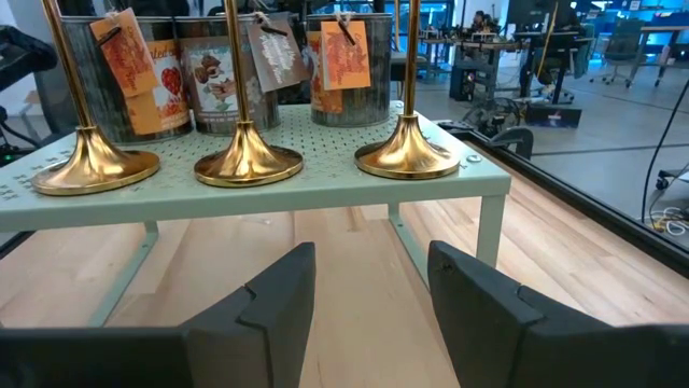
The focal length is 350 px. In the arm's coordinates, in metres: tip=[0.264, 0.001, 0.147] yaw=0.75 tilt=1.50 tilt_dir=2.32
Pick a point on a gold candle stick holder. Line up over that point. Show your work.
Gold candle stick holder: at (101, 168)
Going straight down, the gripper lands: below the picture
Gap right in the picture ≈ -0.150 m
Gap up in the picture ≈ 0.096 m
Picture right, in the arm's axes = (cos(yaw), sin(yaw)) = (cos(0.75), sin(0.75)) = (0.732, 0.682)
Picture up, in the arm's axes = (-sin(yaw), cos(yaw)) = (-0.682, 0.732)
Move = gap right * picture right + gap up * picture up = -0.150 * (0.732, 0.682) + 0.096 * (-0.682, 0.732) = (-0.175, -0.032) m
Target = tip + move = (0.264, 0.001) + (-0.175, -0.032) = (0.089, -0.031) m
Length of the move = sqrt((-0.175)^2 + (-0.032)^2) = 0.178 m
Lined up already (within 0.02 m)? 0.178 >= 0.02, so no
